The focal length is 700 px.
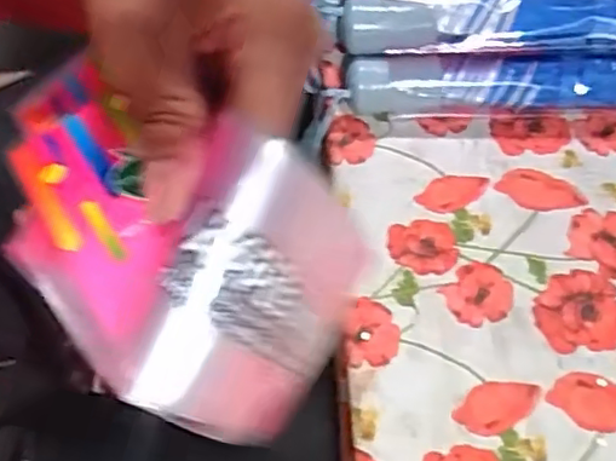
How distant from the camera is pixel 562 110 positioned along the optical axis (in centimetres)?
45.0

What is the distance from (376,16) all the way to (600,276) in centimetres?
20.9

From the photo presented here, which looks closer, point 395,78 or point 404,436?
point 404,436

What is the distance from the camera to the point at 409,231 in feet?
1.388

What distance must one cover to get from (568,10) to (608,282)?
16.6cm

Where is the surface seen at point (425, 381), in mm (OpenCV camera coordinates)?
(63, 80, 382)

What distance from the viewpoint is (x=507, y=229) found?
0.420m

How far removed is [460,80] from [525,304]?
14.7cm

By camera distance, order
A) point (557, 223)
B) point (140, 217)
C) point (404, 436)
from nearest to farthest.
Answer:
point (140, 217), point (404, 436), point (557, 223)

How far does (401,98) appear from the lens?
0.452 metres

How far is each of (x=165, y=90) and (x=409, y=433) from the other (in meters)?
0.231

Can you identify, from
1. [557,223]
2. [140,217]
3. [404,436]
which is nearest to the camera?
[140,217]

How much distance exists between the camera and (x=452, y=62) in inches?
17.07

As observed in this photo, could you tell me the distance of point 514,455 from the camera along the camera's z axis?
361mm

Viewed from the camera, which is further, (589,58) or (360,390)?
(589,58)

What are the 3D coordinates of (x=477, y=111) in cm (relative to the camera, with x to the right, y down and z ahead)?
(11.1, -7.8, 45.0)

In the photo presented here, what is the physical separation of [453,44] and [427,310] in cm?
16.5

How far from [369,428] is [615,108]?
0.261 meters

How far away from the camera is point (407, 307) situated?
1.313 ft

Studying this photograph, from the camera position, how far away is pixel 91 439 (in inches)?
16.34

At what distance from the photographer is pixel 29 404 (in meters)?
0.419

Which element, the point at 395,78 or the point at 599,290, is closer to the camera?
the point at 599,290

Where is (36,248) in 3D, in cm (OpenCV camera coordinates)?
(-9.1, 0.6, 24.4)
